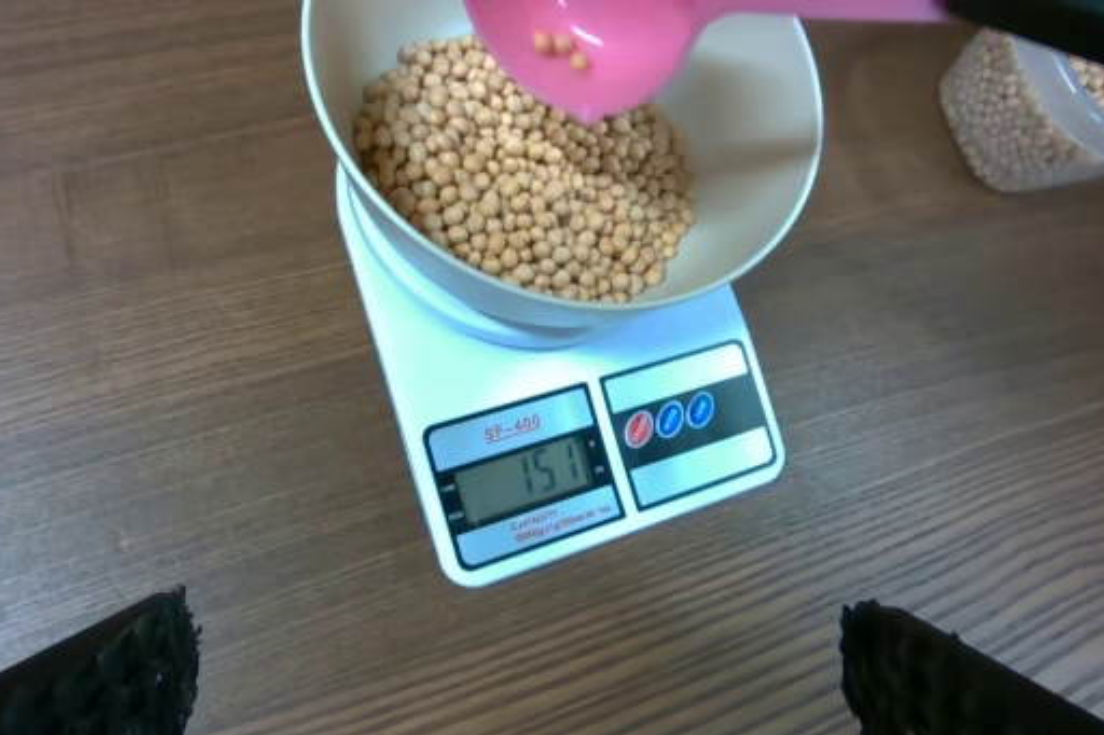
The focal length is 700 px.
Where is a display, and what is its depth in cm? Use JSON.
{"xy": [527, 477], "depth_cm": 26.8}
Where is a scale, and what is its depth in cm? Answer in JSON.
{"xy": [585, 432], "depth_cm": 27.5}
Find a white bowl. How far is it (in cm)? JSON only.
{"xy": [742, 95], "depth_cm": 26.2}
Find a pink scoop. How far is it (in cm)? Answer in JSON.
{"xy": [632, 33], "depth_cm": 19.7}
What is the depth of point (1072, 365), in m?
0.363
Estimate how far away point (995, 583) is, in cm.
32.2
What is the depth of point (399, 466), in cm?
27.4
